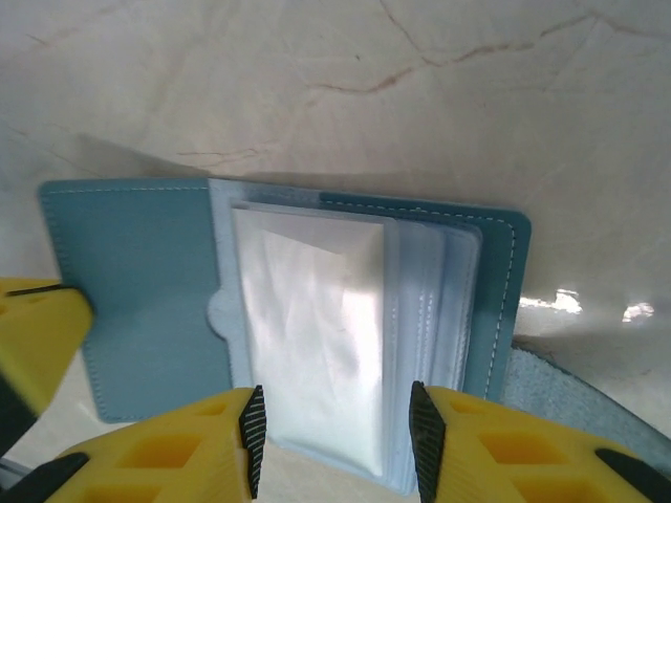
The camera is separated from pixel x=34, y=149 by 0.166 metres.
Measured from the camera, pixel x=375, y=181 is 0.119 metres away.
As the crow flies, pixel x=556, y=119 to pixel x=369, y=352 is 0.080 metres.
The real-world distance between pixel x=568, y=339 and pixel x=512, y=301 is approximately 0.020 metres.
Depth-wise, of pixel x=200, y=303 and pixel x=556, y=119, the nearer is pixel x=556, y=119.
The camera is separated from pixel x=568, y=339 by 0.116 metres.
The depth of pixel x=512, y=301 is 0.114 metres.
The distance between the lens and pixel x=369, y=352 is 0.126 metres.
